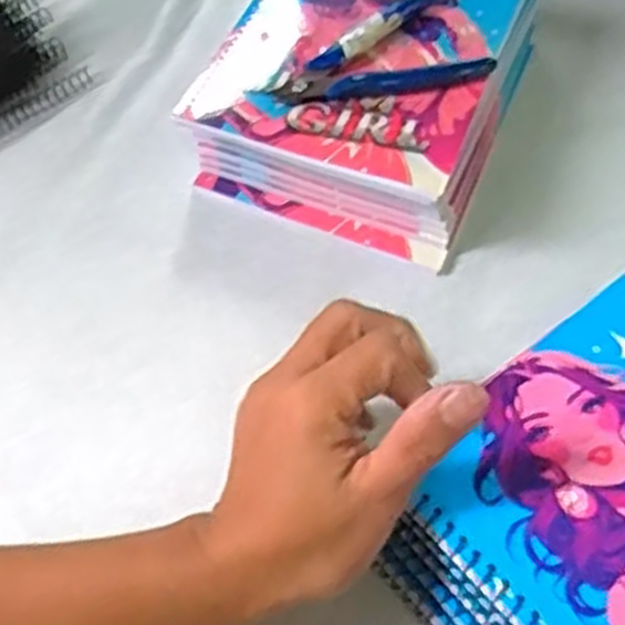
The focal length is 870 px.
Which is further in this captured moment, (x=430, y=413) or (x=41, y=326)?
(x=41, y=326)

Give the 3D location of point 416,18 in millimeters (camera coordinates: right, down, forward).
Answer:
(60, -171, 504)

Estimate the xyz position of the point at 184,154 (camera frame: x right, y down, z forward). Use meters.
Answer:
(-0.076, -0.093, 0.506)

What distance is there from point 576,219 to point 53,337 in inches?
11.41

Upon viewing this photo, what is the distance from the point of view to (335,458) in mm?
328

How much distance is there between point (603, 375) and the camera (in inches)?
14.93

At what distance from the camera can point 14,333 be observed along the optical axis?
441 mm

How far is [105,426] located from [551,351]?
0.200 m

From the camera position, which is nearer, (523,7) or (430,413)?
(430,413)

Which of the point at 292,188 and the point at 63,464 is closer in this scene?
the point at 63,464

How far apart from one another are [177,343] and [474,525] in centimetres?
17.1

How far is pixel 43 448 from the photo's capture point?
40.7 centimetres

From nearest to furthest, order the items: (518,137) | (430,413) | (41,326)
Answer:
(430,413) → (41,326) → (518,137)

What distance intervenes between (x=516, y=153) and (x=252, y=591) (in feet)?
0.995

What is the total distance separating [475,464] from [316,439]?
0.067m

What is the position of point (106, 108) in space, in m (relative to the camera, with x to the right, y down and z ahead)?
(-0.131, -0.129, 0.536)

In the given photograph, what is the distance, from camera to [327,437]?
1.078ft

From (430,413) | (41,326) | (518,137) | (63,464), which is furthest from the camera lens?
(518,137)

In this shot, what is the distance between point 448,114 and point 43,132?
24.6 centimetres

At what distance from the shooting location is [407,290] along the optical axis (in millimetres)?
467

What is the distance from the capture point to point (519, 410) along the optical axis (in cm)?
36.9

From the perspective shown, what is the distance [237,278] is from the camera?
47.1 cm

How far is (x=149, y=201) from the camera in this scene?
493 mm
